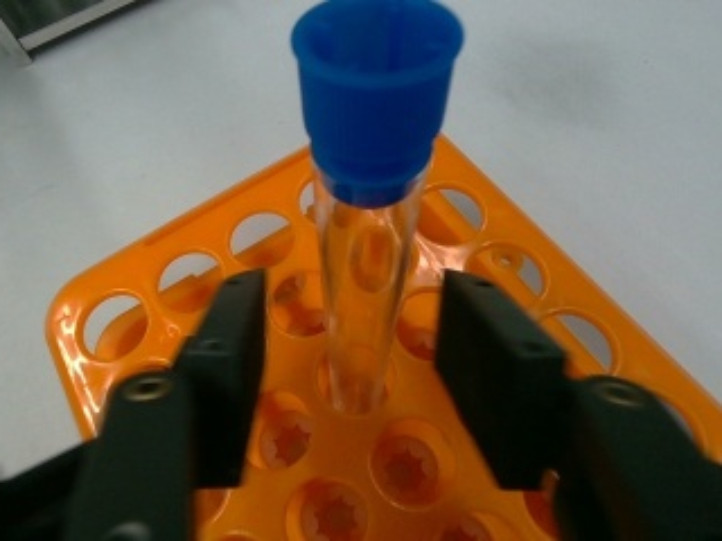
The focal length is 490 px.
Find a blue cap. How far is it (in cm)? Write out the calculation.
Position in the image: (375, 48)
Endpoints: (303, 103), (443, 103)
Size in the image = 443 - 303 = 140 px
Real size: about 1.4 cm
Depth = focal length * real size / size in the image = 490 * 1.4 / 140 = 4.9 cm
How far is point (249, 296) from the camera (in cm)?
8.7
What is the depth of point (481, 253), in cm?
12.5
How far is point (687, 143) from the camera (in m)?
0.19
